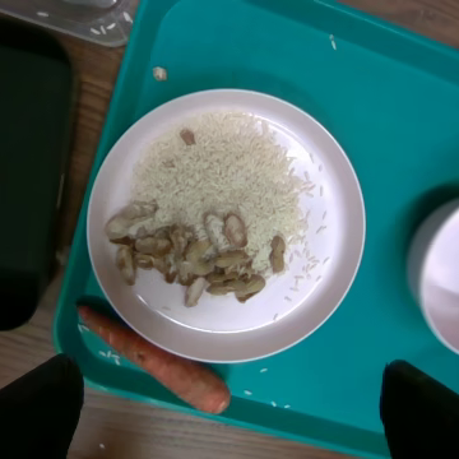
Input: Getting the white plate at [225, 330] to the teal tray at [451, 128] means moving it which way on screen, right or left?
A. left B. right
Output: B
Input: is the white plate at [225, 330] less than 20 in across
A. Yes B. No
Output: A
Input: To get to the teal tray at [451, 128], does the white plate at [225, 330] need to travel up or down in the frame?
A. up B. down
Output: A
